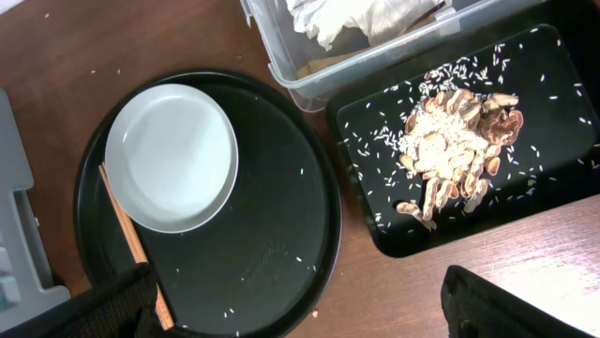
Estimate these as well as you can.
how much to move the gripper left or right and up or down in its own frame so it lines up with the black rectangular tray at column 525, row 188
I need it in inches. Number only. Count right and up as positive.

(+9.6, -3.2)

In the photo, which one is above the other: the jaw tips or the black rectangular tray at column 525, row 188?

the black rectangular tray at column 525, row 188

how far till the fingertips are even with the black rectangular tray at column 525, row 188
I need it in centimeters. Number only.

21.5

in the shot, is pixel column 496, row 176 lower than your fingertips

no

